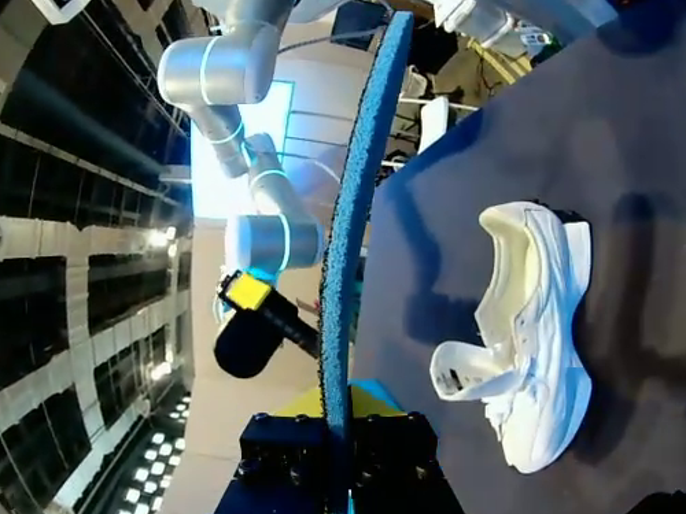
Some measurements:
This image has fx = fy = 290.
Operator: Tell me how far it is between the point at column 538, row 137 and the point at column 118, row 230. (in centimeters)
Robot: approximately 638.8 centimeters
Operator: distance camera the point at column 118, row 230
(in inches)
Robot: approximately 178.9 inches
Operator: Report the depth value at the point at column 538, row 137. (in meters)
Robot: approximately 0.309 meters
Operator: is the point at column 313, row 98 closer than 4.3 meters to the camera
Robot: yes
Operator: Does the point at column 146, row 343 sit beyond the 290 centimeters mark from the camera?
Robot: yes
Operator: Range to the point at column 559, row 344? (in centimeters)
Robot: approximately 19.6 centimeters
